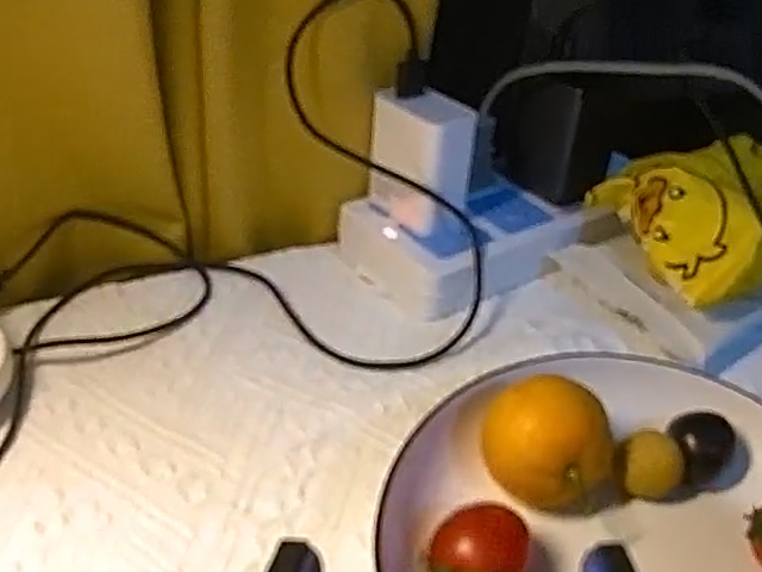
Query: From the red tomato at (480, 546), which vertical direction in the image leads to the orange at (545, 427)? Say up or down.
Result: up
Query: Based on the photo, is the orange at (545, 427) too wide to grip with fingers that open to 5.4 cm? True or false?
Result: false
